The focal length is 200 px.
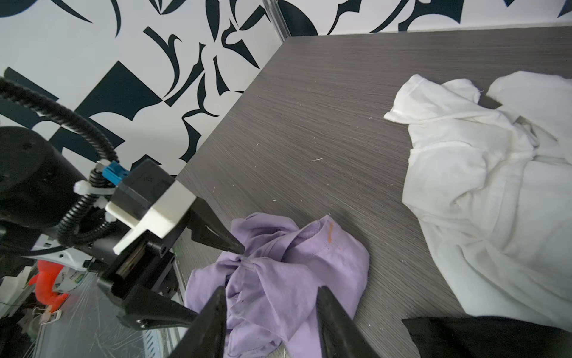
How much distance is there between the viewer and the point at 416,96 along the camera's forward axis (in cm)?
31.8

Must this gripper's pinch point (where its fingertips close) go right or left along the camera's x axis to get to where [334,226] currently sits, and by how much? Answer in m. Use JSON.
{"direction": "right", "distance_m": 0.085}

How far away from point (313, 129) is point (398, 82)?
0.585ft

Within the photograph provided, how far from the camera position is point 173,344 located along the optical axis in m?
0.375

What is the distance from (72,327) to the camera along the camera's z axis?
0.588 meters

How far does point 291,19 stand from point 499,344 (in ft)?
2.759

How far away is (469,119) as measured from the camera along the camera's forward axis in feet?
0.873

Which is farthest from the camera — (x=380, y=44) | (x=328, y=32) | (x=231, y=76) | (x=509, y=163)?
(x=231, y=76)

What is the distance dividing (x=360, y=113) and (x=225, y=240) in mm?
339

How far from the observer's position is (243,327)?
0.795ft

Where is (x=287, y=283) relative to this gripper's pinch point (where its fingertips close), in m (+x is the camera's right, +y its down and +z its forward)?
(0.017, 0.061, 0.136)

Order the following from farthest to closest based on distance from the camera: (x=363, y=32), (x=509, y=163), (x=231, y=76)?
(x=231, y=76), (x=363, y=32), (x=509, y=163)

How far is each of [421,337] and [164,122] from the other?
0.767 metres

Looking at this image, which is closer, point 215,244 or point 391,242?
point 215,244

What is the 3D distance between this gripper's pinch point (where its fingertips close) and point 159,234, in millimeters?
106

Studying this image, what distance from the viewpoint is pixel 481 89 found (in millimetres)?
300

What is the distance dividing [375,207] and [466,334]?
0.152 metres

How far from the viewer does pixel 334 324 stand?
0.225ft

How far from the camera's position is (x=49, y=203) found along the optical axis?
0.163m

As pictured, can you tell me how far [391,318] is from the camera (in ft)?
0.774

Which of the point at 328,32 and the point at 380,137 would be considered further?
the point at 328,32

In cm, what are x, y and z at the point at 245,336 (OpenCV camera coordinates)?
(-3.4, 17.6, 24.1)

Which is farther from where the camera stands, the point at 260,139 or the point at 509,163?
the point at 260,139

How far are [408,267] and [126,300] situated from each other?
0.304 metres

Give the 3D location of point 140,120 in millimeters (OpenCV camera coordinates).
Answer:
(-416, -176, 625)

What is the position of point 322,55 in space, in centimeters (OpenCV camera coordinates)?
(13.8, -32.9, 56.0)

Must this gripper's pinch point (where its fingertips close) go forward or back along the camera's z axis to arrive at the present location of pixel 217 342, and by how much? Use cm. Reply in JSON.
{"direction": "back", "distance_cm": 1.9}
